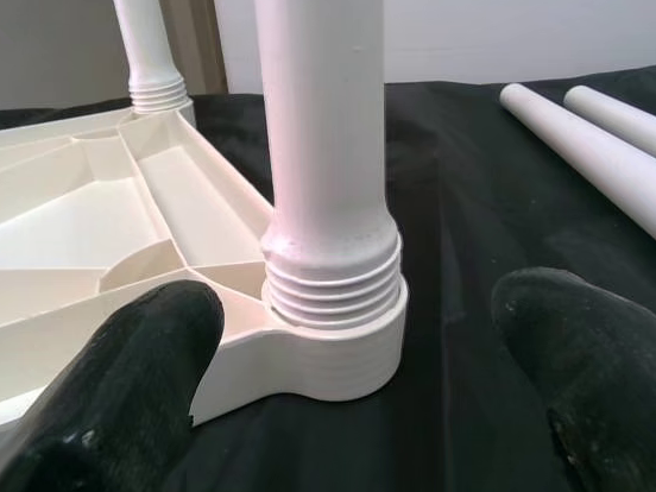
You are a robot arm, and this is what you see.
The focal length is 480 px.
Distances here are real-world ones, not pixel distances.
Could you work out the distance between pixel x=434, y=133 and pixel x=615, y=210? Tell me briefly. 19.3 cm or so.
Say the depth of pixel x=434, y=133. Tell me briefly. Its depth is about 46.5 cm.
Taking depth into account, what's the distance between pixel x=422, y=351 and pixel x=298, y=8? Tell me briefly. About 14.6 cm apart.
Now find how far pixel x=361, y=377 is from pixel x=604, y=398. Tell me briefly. About 12.3 cm.
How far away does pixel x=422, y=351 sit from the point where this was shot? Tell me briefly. Pixel x=422, y=351 sits about 21.2 cm away.
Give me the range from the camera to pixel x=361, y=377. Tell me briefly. Maybe 18.5 cm.
